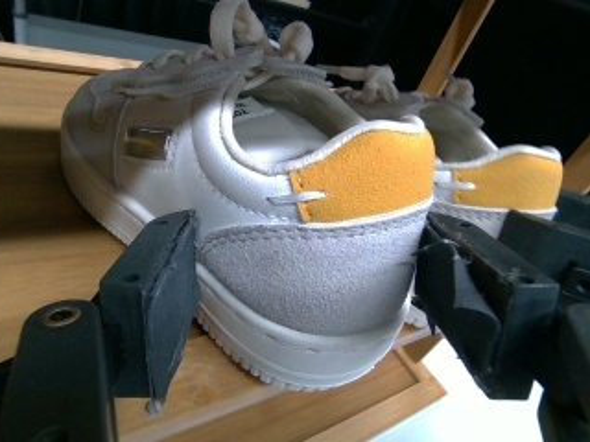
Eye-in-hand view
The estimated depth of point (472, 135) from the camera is 5.9 inches.
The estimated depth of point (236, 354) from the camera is 4.4 inches.
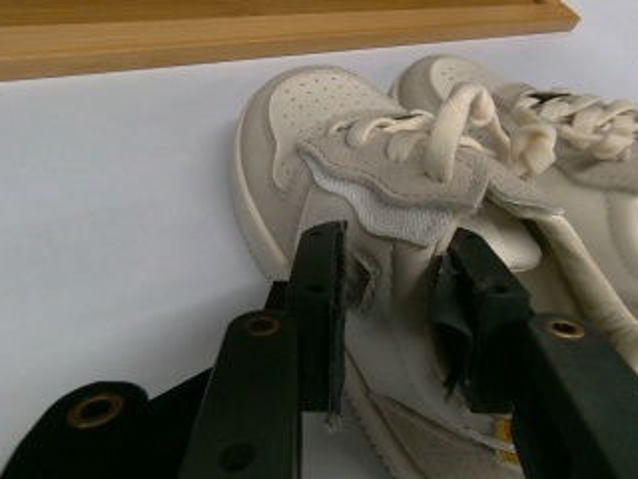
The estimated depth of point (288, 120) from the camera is 5.9 inches.
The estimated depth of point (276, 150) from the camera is 5.5 inches.
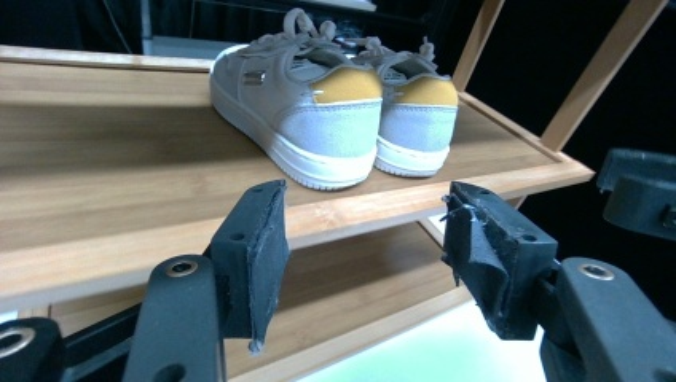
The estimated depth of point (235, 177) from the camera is 7.8 inches.
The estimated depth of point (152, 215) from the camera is 6.3 inches.
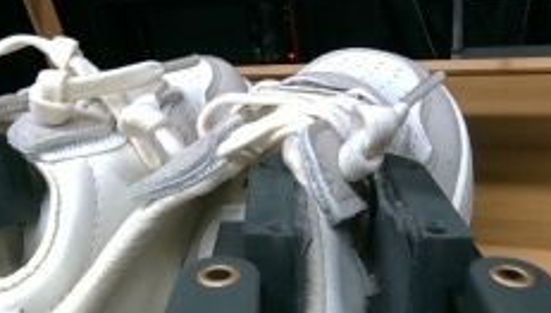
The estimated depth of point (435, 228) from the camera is 2.9 inches.
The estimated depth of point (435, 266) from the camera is 2.8 inches.
